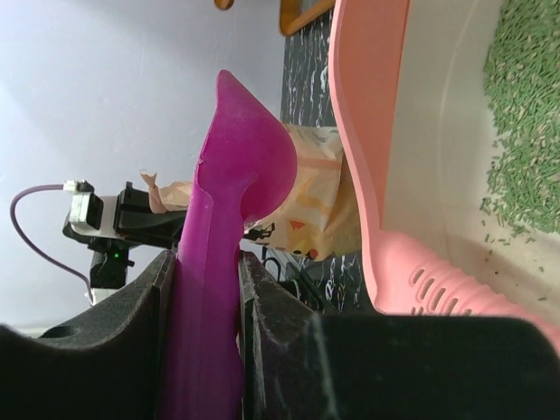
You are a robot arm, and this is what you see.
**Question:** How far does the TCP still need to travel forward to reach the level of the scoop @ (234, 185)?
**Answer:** approx. 3.0 centimetres

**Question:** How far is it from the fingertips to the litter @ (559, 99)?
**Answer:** approx. 26.0 centimetres

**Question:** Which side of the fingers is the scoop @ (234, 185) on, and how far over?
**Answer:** 1.1 centimetres to the right

